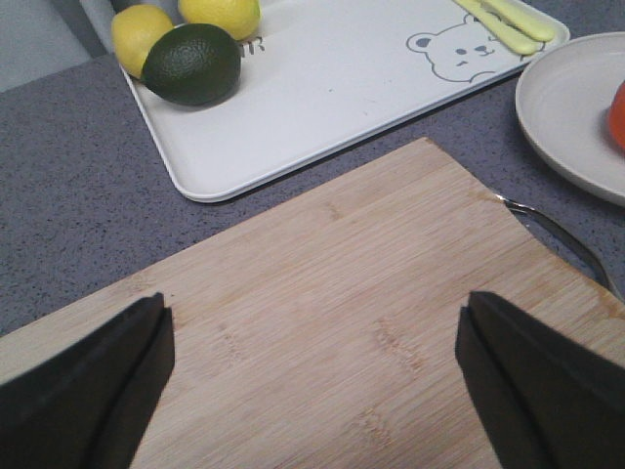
Input: Looking at this photo, what's the depth of point (531, 48)?
Output: 43.0 cm
Input: Give me the depth of point (495, 311).
Output: 9.9 cm
Input: Which is the more distant of point (275, 317) and point (94, 162)?
Output: Point (94, 162)
Input: Say the depth of point (598, 198).
Output: 32.8 cm
Input: What's the camera depth reading for point (123, 87)?
Output: 47.3 cm
